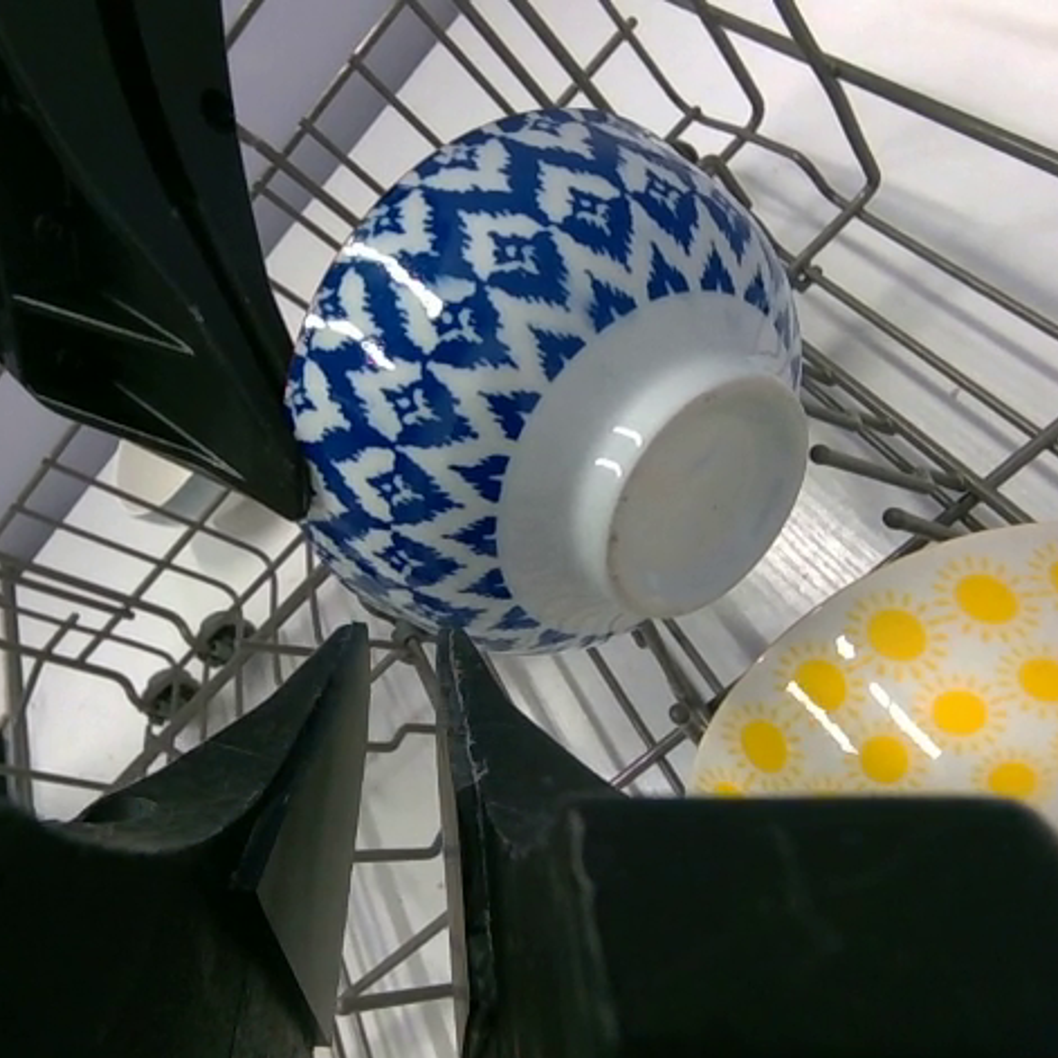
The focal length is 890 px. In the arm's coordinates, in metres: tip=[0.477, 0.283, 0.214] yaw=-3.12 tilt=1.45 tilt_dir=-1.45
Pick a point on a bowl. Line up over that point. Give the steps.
Bowl: pixel (546, 380)
Where the gripper would land: (803, 831)
Gap right in the picture ≈ 0.036 m (as if seen from straight overhead; perspective puts the point's pixel left of the landing spot)
Gap up in the picture ≈ 0.035 m
Picture right, in the arm's axes = (cos(yaw), sin(yaw)) = (cos(-3.12), sin(-3.12)) = (-1.000, -0.022)
Picture up, in the arm's axes = (-sin(yaw), cos(yaw)) = (0.022, -1.000)
Move = gap right × picture right + gap up × picture up = 0.036 × (-1.000, -0.022) + 0.035 × (0.022, -1.000) = (-0.035, -0.036) m
Target = tip + move = (0.477, 0.283) + (-0.035, -0.036) = (0.442, 0.247) m
Length of the move = √((-0.035)² + (-0.036)²) = 0.050 m
Already lined up (within 0.02 m)? 0.050 ≥ 0.02, so no
